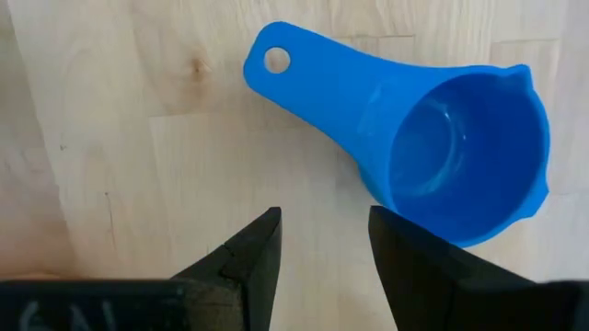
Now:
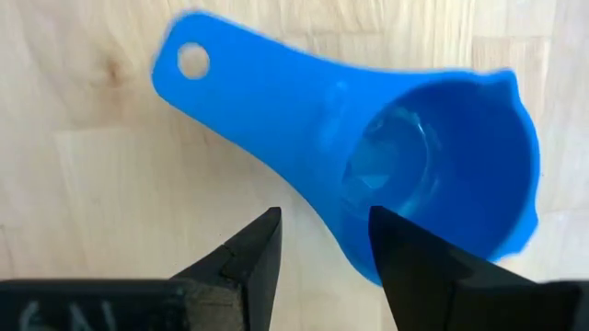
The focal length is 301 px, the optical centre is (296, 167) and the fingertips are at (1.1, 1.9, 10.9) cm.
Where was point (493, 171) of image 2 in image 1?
[510, 153]
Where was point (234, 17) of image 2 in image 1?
[304, 26]
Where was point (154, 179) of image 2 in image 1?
[225, 158]
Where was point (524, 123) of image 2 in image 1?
[537, 112]
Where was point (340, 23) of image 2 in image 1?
[380, 28]
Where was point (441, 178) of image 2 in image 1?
[465, 160]
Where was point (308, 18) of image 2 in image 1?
[353, 25]
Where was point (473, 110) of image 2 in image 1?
[493, 101]
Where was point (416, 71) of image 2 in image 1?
[446, 67]
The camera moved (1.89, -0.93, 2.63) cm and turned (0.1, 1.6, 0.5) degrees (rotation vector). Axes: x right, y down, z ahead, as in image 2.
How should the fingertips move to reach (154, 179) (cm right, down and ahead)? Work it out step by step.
Match in image 1: (225, 158)
Lens distortion: small
With the camera's turn undone = (225, 158) rotated by (-0.1, -1.6, -0.5) degrees = (216, 159)
Parallax in x = 216 - 154 = 62 px
Pixels from centre = 216 - 296 = -80 px
Depth = (focal length * move right - pixels from centre * move ahead) / parallax = (301 * 1.89 - (-80) * 2.63) / 62 = (568.89 - (-210.4)) / 62 = 779.29 / 62 = 12.6 cm
Right of the camera = (x - centre x) * depth / focal length = (154 - 296) * 12.6 / 301 = -5.9 cm
Down from the camera = (y - centre y) * depth / focal length = (179 - 167) * 12.6 / 301 = 0.5 cm
Offset = (right, down, depth) - fingertips = (-5.9, 0.5, 12.6) - (1.1, 1.9, 10.9) = (-7.0, -1.4, 1.7) cm
Would the fingertips close on that exact spot? no
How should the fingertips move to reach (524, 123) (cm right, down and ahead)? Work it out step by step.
Match in image 1: (537, 112)
Lens distortion: small, but the shift is too small to rely on once the turn is undone
Depth by eye ≈ 10.1 cm
Right of the camera = (x - centre x) * depth / focal length = (524 - 296) * 10.1 / 301 = 7.7 cm
Down from the camera = (y - centre y) * depth / focal length = (123 - 167) * 10.1 / 301 = -1.5 cm
Offset = (right, down, depth) - fingertips = (7.7, -1.5, 10.1) - (1.1, 1.9, 10.9) = (6.6, -3.4, -0.8) cm
Would the fingertips close on that exact spot? no
